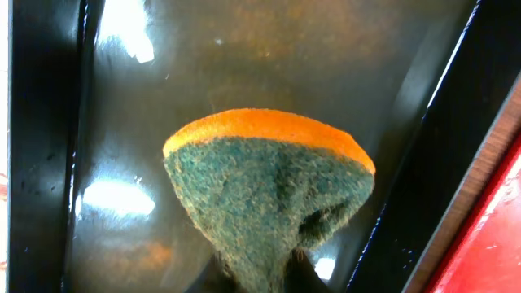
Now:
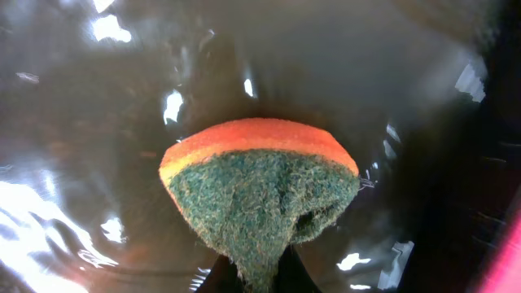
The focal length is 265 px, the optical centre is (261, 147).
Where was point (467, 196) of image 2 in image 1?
[399, 237]
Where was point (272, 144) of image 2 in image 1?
moved
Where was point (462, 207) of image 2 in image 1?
[396, 244]
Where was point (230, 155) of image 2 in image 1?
moved
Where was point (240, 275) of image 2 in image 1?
on the gripper
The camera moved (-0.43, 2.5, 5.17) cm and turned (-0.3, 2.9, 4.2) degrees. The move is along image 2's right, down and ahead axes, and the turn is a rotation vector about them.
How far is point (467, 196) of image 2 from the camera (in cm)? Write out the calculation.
Same point in image 1: (399, 237)
Lens distortion: small
Without the rotation = (399, 237) rotated by (0.3, -2.9, -4.2) degrees = (388, 224)
Disparity in x = 388 − 467 = -79 px
Pixels from centre = 388 − 261 = 127 px
Depth = (focal length × move right − pixels from centre × move ahead) / disparity = (265 × (-0.43) − 127 × 5.17) / (-79) = (-113.95 − 656.59) / (-79) = -770.54 / (-79) = 9.8 cm
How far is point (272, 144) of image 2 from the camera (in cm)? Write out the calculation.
Same point in image 1: it moved, so can't triangulate
Depth ≈ 6.7 cm
